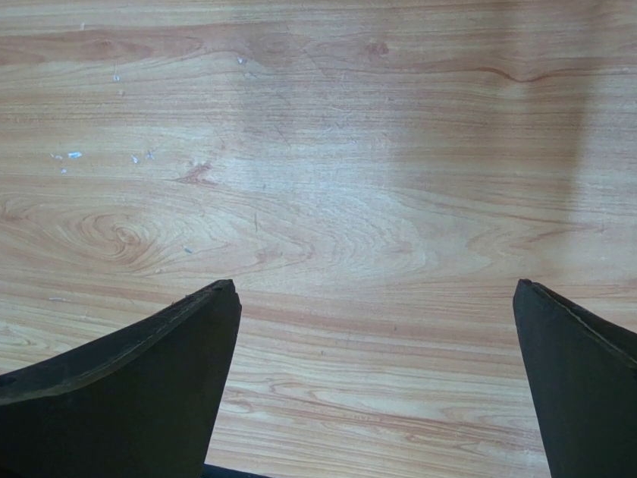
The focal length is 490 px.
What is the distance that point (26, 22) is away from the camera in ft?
0.846

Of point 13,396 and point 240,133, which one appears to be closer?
point 13,396

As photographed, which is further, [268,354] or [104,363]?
[268,354]

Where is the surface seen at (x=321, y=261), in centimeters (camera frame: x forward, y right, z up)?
(25.0, 0.3, -1.1)

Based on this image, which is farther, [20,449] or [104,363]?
[104,363]

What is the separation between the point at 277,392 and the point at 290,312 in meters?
0.058

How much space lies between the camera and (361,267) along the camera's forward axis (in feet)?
0.799

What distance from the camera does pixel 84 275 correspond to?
31.3cm

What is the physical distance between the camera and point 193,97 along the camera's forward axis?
241 mm

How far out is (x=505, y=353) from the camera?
0.764 ft

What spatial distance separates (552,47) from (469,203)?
0.071m

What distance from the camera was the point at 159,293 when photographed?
0.975 ft

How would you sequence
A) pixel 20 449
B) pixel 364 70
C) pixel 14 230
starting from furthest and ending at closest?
1. pixel 14 230
2. pixel 364 70
3. pixel 20 449

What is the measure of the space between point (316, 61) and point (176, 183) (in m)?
0.101

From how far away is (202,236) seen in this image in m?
0.270

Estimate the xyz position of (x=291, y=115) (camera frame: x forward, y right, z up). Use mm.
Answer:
(227, -12, 56)

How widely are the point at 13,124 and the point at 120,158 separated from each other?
2.67 inches

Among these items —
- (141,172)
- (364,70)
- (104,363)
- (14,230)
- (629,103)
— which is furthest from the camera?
(14,230)

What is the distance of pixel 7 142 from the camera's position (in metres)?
0.293

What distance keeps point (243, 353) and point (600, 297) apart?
195 mm

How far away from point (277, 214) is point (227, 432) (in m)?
0.161

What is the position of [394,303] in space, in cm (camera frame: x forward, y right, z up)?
(24.4, 3.9, -3.2)

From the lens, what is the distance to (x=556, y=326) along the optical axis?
0.352ft
